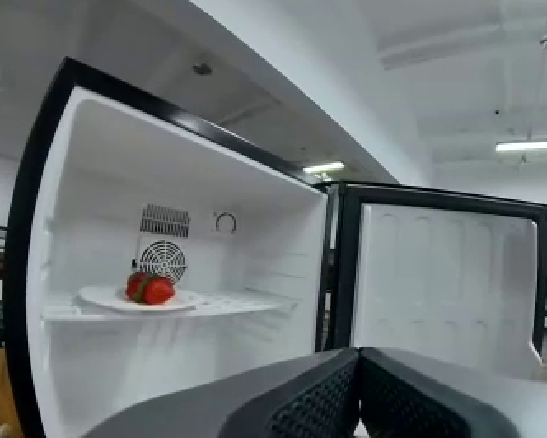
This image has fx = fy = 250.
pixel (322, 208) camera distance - 43.5 cm
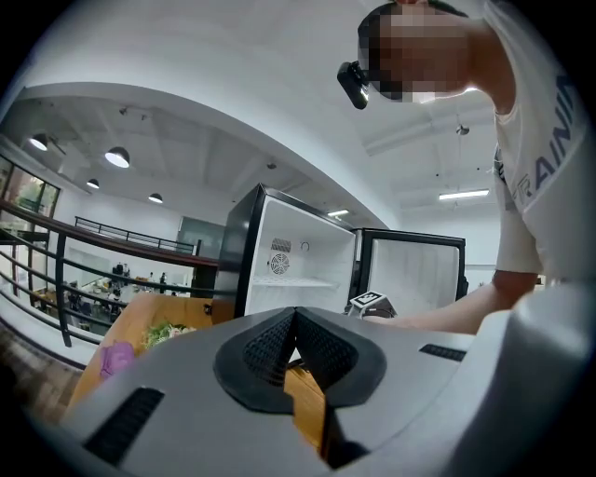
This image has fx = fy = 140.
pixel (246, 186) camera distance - 379.8 cm
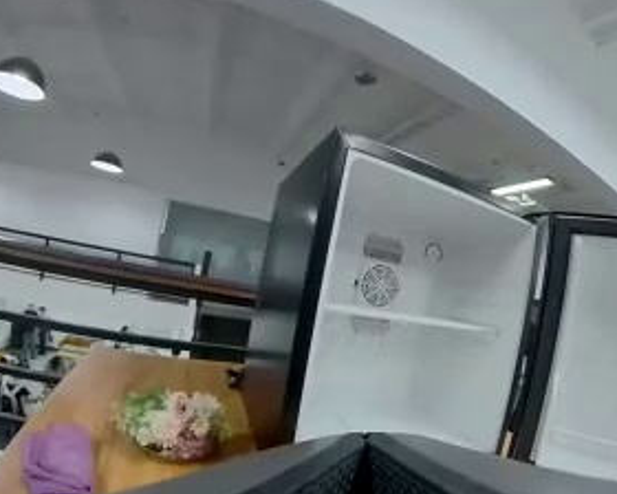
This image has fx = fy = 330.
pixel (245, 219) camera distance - 589.4 cm
